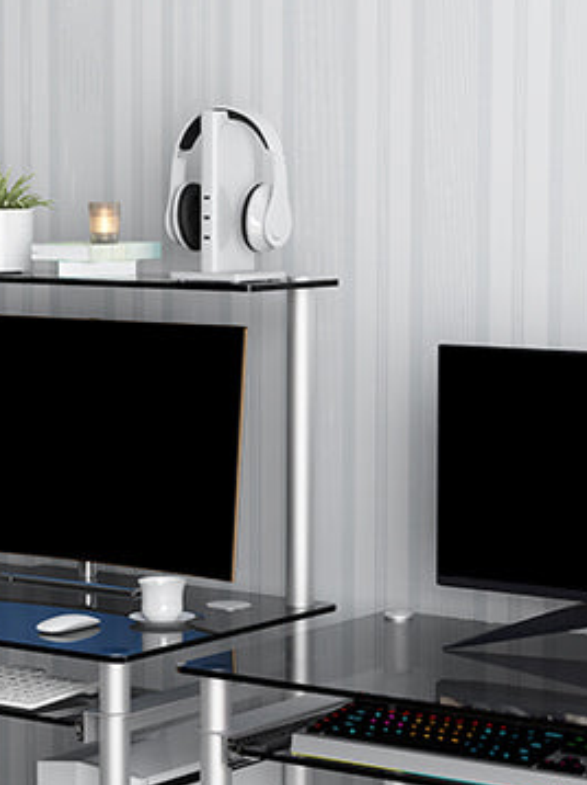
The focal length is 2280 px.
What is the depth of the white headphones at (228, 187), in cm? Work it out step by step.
Edge pixels: (226, 105), (226, 270)
Actual span ≈ 25.6 cm
Apparent span = 270 - 105 = 165 px
Distance from the camera = focal length × actual span / apparent span = 2280 × 25.6 / 165 = 353.7 cm
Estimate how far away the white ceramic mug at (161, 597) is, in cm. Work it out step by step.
Edge pixels: (161, 574), (161, 626)
Actual span ≈ 7.8 cm
Apparent span = 626 - 574 = 52 px
Distance from the camera = focal length × actual span / apparent span = 2280 × 7.8 / 52 = 342.0 cm
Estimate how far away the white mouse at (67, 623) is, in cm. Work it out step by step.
Edge pixels: (35, 630), (98, 618)
Actual span ≈ 9.5 cm
Apparent span = √((98 - 35)² + (630 - 618)²) = 64 px
Distance from the camera = focal length × actual span / apparent span = 2280 × 9.5 / 64 = 338.4 cm
